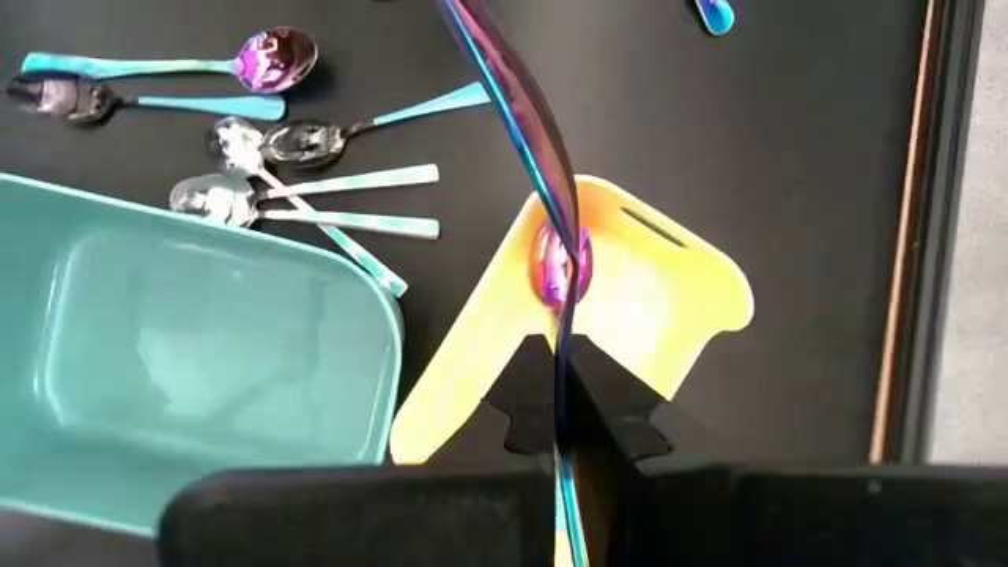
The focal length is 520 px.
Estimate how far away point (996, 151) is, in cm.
35.8
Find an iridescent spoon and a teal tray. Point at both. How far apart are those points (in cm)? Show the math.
Iridescent spoon: pixel (271, 65), depth ≈ 33.1 cm
Teal tray: pixel (200, 337), depth ≈ 35.2 cm
Difference in the image plane ≈ 18.8 cm
Depth difference = 35.2 - 33.1 = 2.1 cm
Straight-line distance = √(difference in the image plane² + depth difference²) = √(18.8² + 2.1²) = 18.9 cm
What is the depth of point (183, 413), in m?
0.35
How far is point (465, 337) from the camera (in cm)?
30.6
